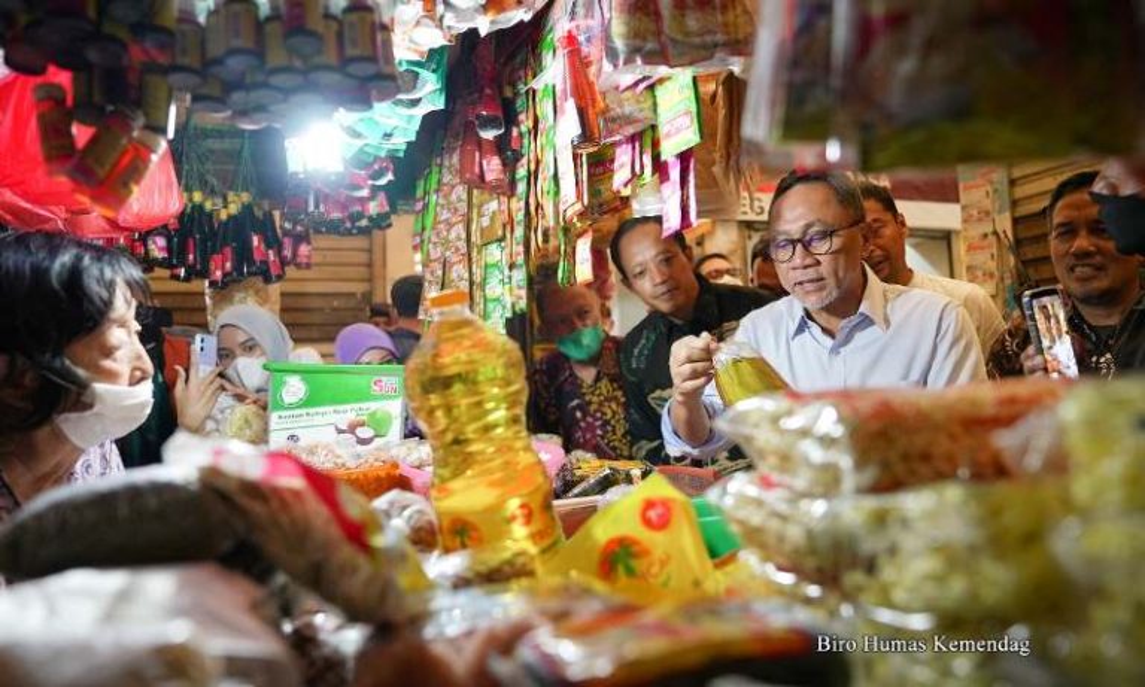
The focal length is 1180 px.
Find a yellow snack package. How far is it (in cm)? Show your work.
Pixel: (641, 547)
Opposite edges: (544, 562), (704, 547)
Span in pixels = √((704 − 544)² + (562 − 547)²) = 161 px
True span ≈ 14.2 cm
Depth = focal length × true span / span in pixels = 1180 × 14.2 / 161 = 104.1 cm
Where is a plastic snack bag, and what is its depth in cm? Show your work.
Pixel: (880, 435)
Opposite edges: (719, 429), (1065, 391)
Span in pixels = √((1065 − 719)² + (429 − 391)²) = 348 px
True span ≈ 25.6 cm
Depth = focal length × true span / span in pixels = 1180 × 25.6 / 348 = 86.8 cm
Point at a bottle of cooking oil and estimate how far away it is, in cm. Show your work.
Pixel: (477, 434)
Opposite edges: (442, 294), (510, 553)
Span in pixels = √((510 − 442)² + (553 − 294)²) = 268 px
True span ≈ 26.2 cm
Depth = focal length × true span / span in pixels = 1180 × 26.2 / 268 = 115.4 cm
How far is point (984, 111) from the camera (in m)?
0.733
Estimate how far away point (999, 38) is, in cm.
72.7
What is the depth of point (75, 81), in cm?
109.2
